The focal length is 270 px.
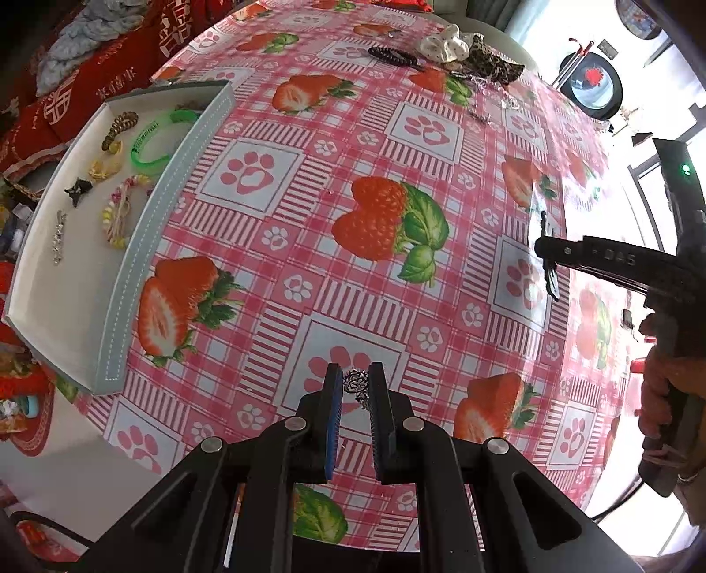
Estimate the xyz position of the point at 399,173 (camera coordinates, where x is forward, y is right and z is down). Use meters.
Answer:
(0.212, 0.038, -0.109)

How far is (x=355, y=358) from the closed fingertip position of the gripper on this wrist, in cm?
4.9

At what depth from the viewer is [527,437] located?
18.3 cm

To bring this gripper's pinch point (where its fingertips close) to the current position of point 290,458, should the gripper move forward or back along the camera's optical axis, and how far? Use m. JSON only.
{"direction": "back", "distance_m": 0.063}

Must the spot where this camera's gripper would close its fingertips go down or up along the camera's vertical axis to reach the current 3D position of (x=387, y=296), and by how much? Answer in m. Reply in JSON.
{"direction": "up", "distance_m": 0.038}

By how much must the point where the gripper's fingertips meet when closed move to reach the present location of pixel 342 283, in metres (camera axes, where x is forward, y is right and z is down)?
(0.056, -0.009, -0.047)

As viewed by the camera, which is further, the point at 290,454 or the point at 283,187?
the point at 283,187

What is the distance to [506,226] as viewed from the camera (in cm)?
21.8

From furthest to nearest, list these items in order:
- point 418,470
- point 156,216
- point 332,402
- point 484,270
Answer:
1. point 484,270
2. point 156,216
3. point 332,402
4. point 418,470

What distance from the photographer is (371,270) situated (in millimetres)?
191

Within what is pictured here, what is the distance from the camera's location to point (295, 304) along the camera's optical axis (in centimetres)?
18.0

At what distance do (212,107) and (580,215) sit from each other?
1.389 feet

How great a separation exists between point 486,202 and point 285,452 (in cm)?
24.9

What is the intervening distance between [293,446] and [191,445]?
0.460 feet

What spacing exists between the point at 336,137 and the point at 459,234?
138 mm

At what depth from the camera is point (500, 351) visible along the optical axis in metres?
0.193

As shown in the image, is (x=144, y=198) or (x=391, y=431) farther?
(x=144, y=198)

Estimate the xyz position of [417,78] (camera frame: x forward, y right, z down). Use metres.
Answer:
(0.251, 0.078, -0.281)

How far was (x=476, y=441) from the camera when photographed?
0.176 m

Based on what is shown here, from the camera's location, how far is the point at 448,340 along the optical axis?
0.622ft

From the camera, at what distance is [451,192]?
21.6 centimetres

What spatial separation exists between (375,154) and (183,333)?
0.213 metres

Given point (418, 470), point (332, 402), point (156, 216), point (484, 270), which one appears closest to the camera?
point (418, 470)

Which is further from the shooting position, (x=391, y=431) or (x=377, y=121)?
(x=377, y=121)

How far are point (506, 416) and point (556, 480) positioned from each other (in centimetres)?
12.7

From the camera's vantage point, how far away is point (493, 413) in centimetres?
18.2

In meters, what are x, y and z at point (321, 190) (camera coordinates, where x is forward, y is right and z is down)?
(0.199, -0.027, -0.087)
